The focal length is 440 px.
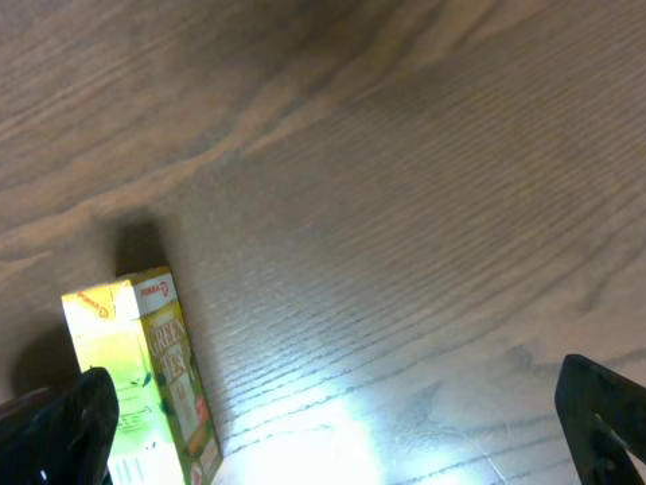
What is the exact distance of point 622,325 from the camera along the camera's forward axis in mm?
267

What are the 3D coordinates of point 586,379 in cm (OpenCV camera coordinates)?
(5.2, 2.7, 8.5)

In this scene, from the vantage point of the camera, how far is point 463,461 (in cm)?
27.6

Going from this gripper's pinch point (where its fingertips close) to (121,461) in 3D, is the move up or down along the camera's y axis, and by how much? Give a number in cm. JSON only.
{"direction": "down", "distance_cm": 7.9}

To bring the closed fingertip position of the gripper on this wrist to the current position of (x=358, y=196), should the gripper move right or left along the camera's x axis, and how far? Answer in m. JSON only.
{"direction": "right", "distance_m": 0.021}

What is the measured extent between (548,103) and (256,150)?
0.587 ft

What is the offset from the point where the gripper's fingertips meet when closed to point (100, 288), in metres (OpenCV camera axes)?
(-0.114, -0.011, 0.127)

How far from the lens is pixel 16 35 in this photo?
0.271 m

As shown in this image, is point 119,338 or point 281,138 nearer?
point 119,338

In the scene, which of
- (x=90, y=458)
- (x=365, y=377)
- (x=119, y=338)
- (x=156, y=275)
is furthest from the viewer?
(x=365, y=377)

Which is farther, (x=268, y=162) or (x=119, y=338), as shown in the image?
(x=268, y=162)

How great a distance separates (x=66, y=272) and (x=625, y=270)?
349mm

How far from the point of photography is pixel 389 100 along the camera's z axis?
26.4 centimetres

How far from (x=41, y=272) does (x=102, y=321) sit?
91 millimetres

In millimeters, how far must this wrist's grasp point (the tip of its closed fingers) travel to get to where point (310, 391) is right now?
192

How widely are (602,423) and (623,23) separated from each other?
27.2 centimetres

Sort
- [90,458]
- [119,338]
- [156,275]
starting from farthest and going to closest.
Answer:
[156,275] → [119,338] → [90,458]

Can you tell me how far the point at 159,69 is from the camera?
268 millimetres

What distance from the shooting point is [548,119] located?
26.0 cm

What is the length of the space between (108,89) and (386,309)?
0.220 m

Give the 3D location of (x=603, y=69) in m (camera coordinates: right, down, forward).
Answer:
(0.168, -0.104, 0.258)

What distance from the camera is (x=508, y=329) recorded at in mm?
270

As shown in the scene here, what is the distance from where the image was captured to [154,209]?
0.898 feet

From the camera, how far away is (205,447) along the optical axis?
0.259m

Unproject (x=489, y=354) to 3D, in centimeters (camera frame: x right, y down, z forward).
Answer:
(10.4, 7.0, 27.1)

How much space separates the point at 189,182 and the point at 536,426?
10.48 inches
